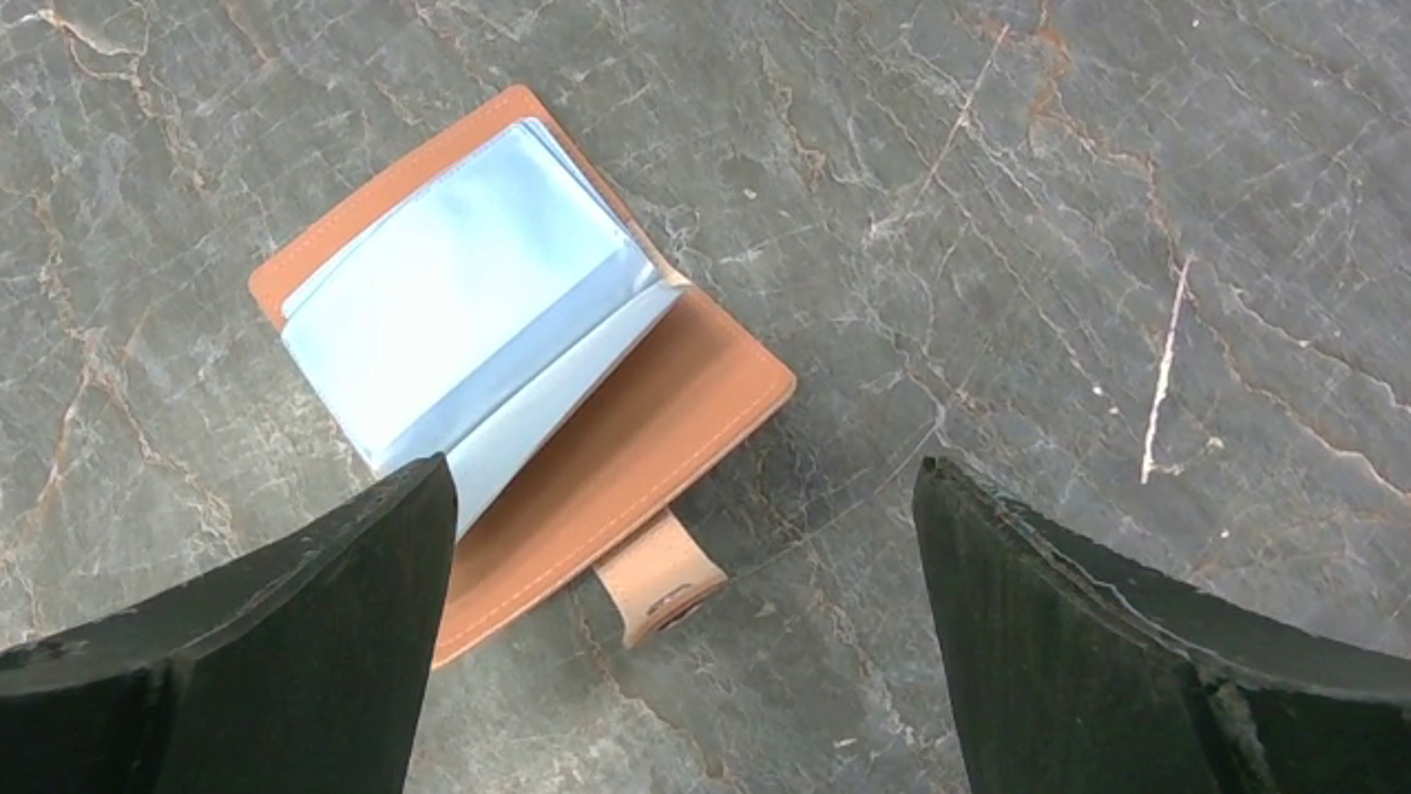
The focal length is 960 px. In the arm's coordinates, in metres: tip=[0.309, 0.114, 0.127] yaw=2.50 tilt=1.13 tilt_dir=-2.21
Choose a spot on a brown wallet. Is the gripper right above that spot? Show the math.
Brown wallet: pixel (699, 385)
Where the gripper would land: (695, 531)
Error right in the image ≈ 0.002 m
Error up in the image ≈ 0.029 m
Image right, in the arm's axes = (cos(yaw), sin(yaw)) = (cos(2.50), sin(2.50)) = (-0.801, 0.598)
Image up, in the arm's axes = (-sin(yaw), cos(yaw)) = (-0.598, -0.801)
Move = error right × image right + error up × image up = 0.002 × (-0.801, 0.598) + 0.029 × (-0.598, -0.801) = (-0.019, -0.022) m
Goal = tip + move = (0.309, 0.114) + (-0.019, -0.022) = (0.290, 0.092) m
Distance to move = √((-0.019)² + (-0.022)²) = 0.029 m
Lined up (within 0.02 m)? 0.029 ≥ 0.02, so no
